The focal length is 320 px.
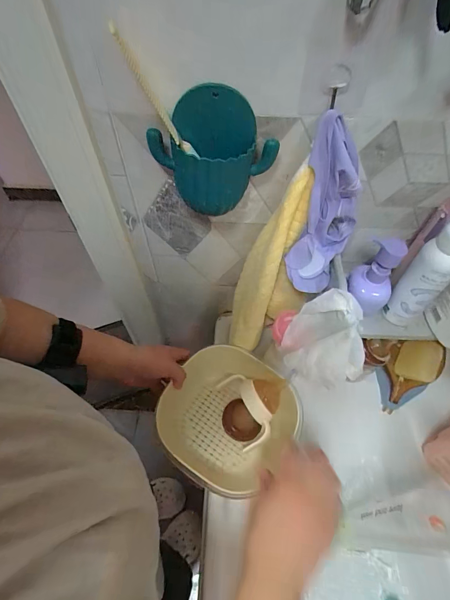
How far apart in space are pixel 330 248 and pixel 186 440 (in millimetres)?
360

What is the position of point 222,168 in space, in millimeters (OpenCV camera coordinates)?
(-3, -140, 344)

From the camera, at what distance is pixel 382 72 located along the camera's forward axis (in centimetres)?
31.1

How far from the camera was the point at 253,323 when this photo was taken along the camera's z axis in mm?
526

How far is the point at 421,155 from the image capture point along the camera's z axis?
371 mm

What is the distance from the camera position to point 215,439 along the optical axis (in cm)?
51.2

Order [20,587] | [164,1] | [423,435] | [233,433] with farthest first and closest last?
[423,435] → [233,433] → [164,1] → [20,587]

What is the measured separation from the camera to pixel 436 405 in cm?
56.9

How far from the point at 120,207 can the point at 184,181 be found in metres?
0.118

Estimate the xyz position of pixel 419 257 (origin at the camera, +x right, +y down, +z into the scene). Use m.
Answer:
(0.242, -0.053, 0.401)

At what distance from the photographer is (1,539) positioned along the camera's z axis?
176mm

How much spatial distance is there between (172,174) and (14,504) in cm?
35.3

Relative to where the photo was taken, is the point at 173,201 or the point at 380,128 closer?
the point at 380,128

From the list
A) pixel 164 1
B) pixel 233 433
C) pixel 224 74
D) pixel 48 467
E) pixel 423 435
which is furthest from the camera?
pixel 423 435

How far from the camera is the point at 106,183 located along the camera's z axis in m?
0.414

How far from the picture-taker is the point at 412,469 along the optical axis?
0.569 metres

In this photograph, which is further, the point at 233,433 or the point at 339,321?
the point at 233,433

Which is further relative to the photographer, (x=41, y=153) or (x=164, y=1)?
(x=41, y=153)

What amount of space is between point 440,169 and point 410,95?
0.102 meters

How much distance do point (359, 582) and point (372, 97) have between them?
71.2cm

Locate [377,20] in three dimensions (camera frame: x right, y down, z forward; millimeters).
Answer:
(128, -235, 271)

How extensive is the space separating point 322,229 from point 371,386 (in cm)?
36.7

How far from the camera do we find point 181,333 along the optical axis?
27.16 inches
